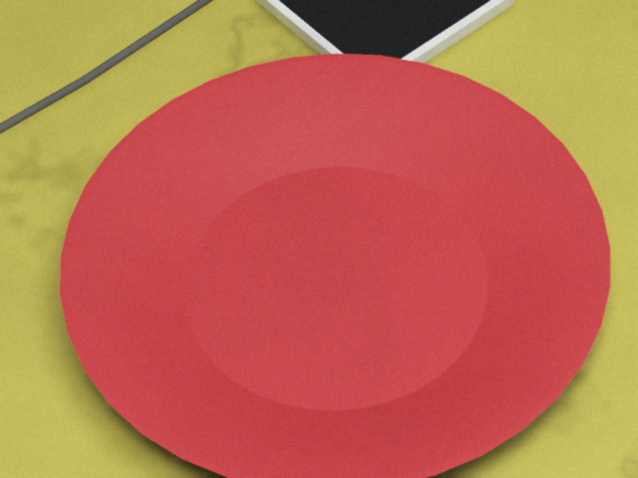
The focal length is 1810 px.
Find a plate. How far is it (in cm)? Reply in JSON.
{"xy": [335, 270], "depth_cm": 56.6}
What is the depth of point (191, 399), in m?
0.53
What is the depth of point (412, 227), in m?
0.57
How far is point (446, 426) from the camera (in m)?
0.52
